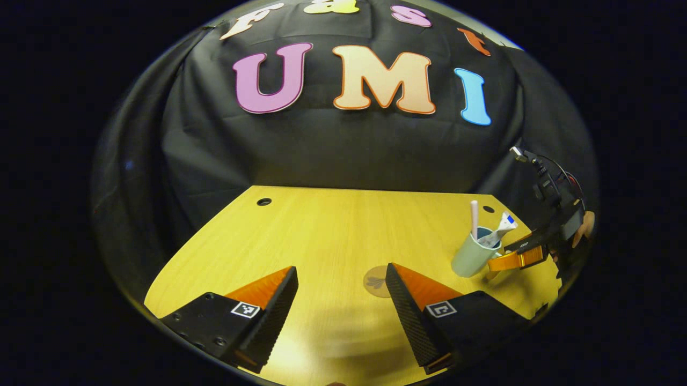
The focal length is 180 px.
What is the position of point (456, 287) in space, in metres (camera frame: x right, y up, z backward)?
(0.224, -0.205, -0.240)

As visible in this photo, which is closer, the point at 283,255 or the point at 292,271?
the point at 292,271

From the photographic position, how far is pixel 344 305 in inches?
9.01

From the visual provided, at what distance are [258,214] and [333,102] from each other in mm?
478

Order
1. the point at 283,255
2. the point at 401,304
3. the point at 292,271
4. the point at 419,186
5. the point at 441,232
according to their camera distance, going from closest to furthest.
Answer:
1. the point at 401,304
2. the point at 292,271
3. the point at 283,255
4. the point at 441,232
5. the point at 419,186

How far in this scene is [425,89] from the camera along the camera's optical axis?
0.443 meters

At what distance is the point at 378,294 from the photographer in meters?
0.249

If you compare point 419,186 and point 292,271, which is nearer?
point 292,271

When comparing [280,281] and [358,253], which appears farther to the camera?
[358,253]

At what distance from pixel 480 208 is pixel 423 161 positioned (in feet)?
1.037

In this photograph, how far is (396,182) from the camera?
647 millimetres

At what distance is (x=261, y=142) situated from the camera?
1.880ft

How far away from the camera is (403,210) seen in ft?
1.719

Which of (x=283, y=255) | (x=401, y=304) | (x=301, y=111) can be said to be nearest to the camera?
(x=401, y=304)

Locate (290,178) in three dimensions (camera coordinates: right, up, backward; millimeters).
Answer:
(-214, 81, -667)

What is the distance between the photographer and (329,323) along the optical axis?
195 mm

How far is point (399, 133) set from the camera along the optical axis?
0.540 metres

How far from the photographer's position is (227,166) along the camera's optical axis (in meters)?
0.607

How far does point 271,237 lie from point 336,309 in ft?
0.869

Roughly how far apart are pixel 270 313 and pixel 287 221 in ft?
1.373

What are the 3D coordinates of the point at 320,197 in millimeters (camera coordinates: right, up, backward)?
(-85, -2, -616)

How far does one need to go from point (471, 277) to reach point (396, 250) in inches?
7.82

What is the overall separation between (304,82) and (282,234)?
54.5 centimetres
